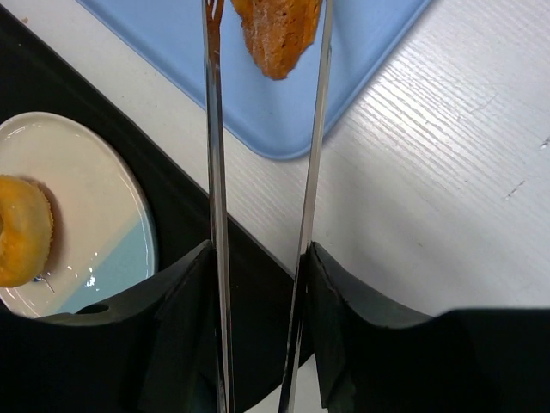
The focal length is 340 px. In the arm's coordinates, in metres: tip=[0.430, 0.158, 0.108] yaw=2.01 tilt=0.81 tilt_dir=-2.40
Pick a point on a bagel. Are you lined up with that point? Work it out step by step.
Bagel: at (26, 211)
Where the gripper would land if lowered vertically: (303, 220)
Error right in the image ≈ -0.207 m
Error up in the image ≈ 0.001 m
Image right, in the arm's axes = (cos(yaw), sin(yaw)) = (cos(2.01), sin(2.01)) = (-0.425, 0.905)
Image up, in the arm's axes = (-sin(yaw), cos(yaw)) = (-0.905, -0.425)
Move = error right × image right + error up × image up = -0.207 × (-0.425, 0.905) + 0.001 × (-0.905, -0.425) = (0.087, -0.188) m
New position = tip + move = (0.430, 0.158) + (0.087, -0.188) = (0.517, -0.030) m
Length of the move = √(0.087² + (-0.188)²) = 0.207 m
Lined up (within 0.02 m)? 0.207 ≥ 0.02, so no
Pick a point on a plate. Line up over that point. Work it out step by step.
Plate: at (101, 254)
Where the gripper would land if lowered vertically: (303, 220)
Error right in the image ≈ -0.167 m
Error up in the image ≈ -0.036 m
Image right, in the arm's axes = (cos(yaw), sin(yaw)) = (cos(2.01), sin(2.01)) = (-0.425, 0.905)
Image up, in the arm's axes = (-sin(yaw), cos(yaw)) = (-0.905, -0.425)
Move = error right × image right + error up × image up = -0.167 × (-0.425, 0.905) + (-0.036) × (-0.905, -0.425) = (0.104, -0.136) m
New position = tip + move = (0.430, 0.158) + (0.104, -0.136) = (0.534, 0.022) m
Length of the move = √(0.104² + (-0.136)²) = 0.171 m
Lined up to begin with (within 0.02 m)? 0.171 ≥ 0.02, so no
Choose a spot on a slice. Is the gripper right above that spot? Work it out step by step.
Slice: at (279, 27)
Where the gripper would land if lowered vertically: (303, 220)
Error right in the image ≈ -0.014 m
Error up in the image ≈ 0.123 m
Image right, in the arm's axes = (cos(yaw), sin(yaw)) = (cos(2.01), sin(2.01)) = (-0.425, 0.905)
Image up, in the arm's axes = (-sin(yaw), cos(yaw)) = (-0.905, -0.425)
Move = error right × image right + error up × image up = -0.014 × (-0.425, 0.905) + 0.123 × (-0.905, -0.425) = (-0.105, -0.065) m
New position = tip + move = (0.430, 0.158) + (-0.105, -0.065) = (0.325, 0.093) m
Length of the move = √((-0.105)² + (-0.065)²) = 0.123 m
Lined up (within 0.02 m)? 0.123 ≥ 0.02, so no
